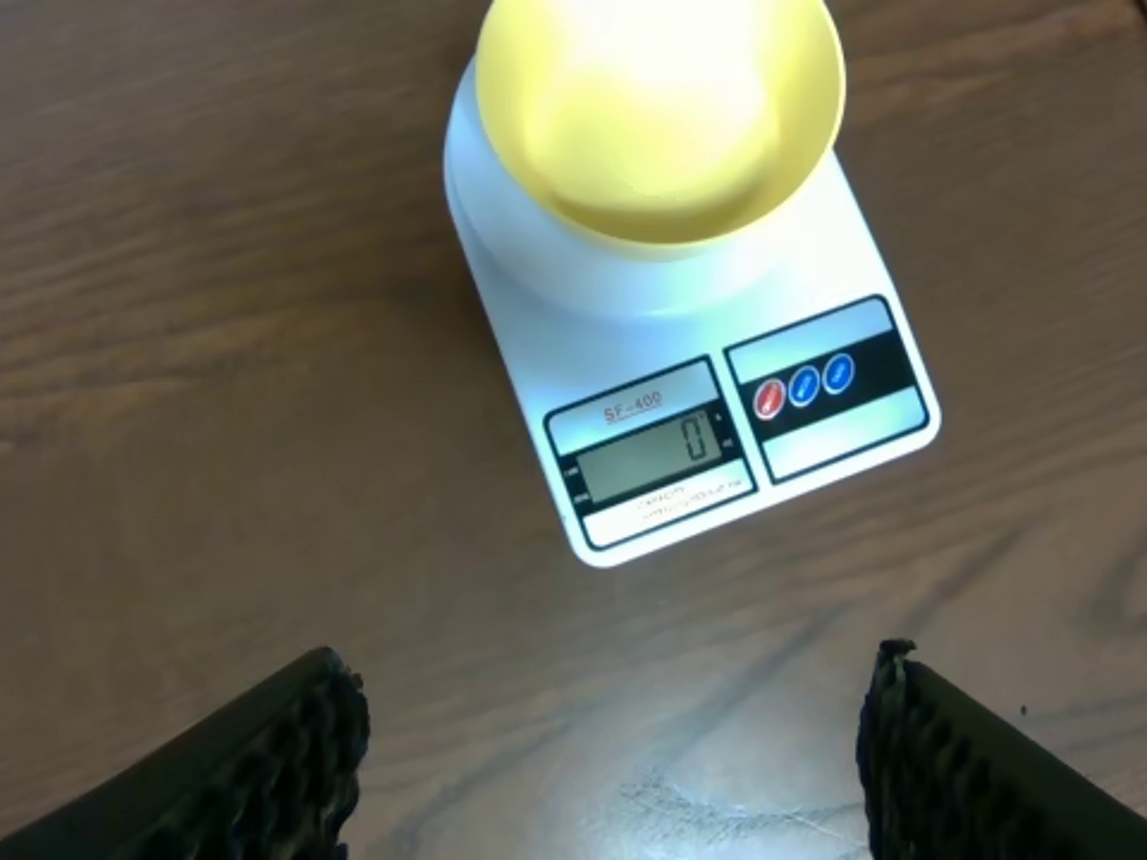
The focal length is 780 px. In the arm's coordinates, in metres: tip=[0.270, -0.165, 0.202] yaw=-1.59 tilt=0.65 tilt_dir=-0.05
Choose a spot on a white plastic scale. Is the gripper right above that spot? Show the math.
White plastic scale: at (718, 371)
Going straight down, the gripper lands at: (602, 622)
Error right in the image ≈ 0.042 m
Error up in the image ≈ 0.095 m
Image right, in the arm's axes = (cos(yaw), sin(yaw)) = (cos(-1.59), sin(-1.59)) = (-0.019, -1.000)
Image up, in the arm's axes = (-sin(yaw), cos(yaw)) = (1.000, -0.019)
Move = error right * image right + error up * image up = 0.042 * (-0.019, -1.000) + 0.095 * (1.000, -0.019) = (0.094, -0.044) m
New position = tip + move = (0.270, -0.165) + (0.094, -0.044) = (0.364, -0.209) m
Distance to move = sqrt(0.094^2 + (-0.044)^2) = 0.104 m
Lined up (within 0.02 m)? 0.104 >= 0.02, so no
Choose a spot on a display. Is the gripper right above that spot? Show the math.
Display: at (643, 457)
Going straight down, the gripper lands at: (602, 622)
Error right in the image ≈ 0.015 m
Error up in the image ≈ 0.061 m
Image right, in the arm's axes = (cos(yaw), sin(yaw)) = (cos(-1.59), sin(-1.59)) = (-0.019, -1.000)
Image up, in the arm's axes = (-sin(yaw), cos(yaw)) = (1.000, -0.019)
Move = error right * image right + error up * image up = 0.015 * (-0.019, -1.000) + 0.061 * (1.000, -0.019) = (0.061, -0.016) m
New position = tip + move = (0.270, -0.165) + (0.061, -0.016) = (0.331, -0.181) m
Distance to move = sqrt(0.061^2 + (-0.016)^2) = 0.063 m
Lined up (within 0.02 m)? 0.063 >= 0.02, so no
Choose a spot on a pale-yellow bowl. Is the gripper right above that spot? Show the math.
Pale-yellow bowl: at (658, 99)
Going straight down, the gripper lands at: (602, 622)
Error right in the image ≈ 0.018 m
Error up in the image ≈ 0.190 m
Image right, in the arm's axes = (cos(yaw), sin(yaw)) = (cos(-1.59), sin(-1.59)) = (-0.019, -1.000)
Image up, in the arm's axes = (-sin(yaw), cos(yaw)) = (1.000, -0.019)
Move = error right * image right + error up * image up = 0.018 * (-0.019, -1.000) + 0.190 * (1.000, -0.019) = (0.190, -0.022) m
New position = tip + move = (0.270, -0.165) + (0.190, -0.022) = (0.460, -0.187) m
Distance to move = sqrt(0.190^2 + (-0.022)^2) = 0.191 m
Lined up (within 0.02 m)? 0.191 >= 0.02, so no
